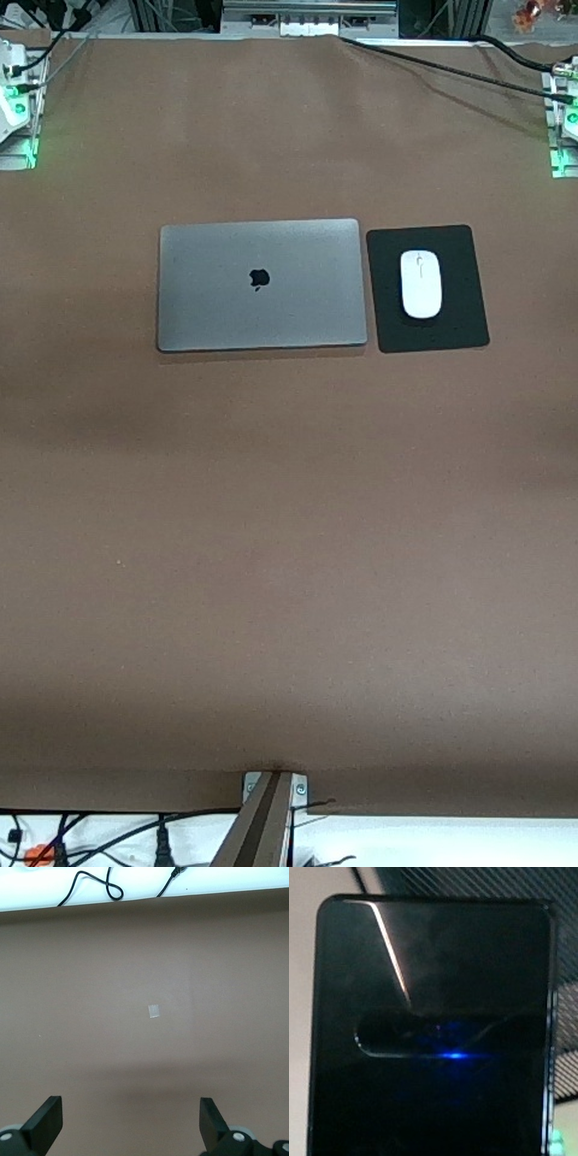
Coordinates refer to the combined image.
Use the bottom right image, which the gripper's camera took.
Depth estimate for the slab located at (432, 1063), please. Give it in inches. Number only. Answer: 5.6
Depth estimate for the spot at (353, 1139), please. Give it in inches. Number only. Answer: 5.7
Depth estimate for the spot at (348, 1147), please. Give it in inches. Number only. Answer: 5.7
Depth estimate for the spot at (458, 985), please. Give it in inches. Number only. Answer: 5.7
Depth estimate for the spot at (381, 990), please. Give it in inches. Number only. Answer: 5.7
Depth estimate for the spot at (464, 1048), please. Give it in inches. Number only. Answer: 5.6
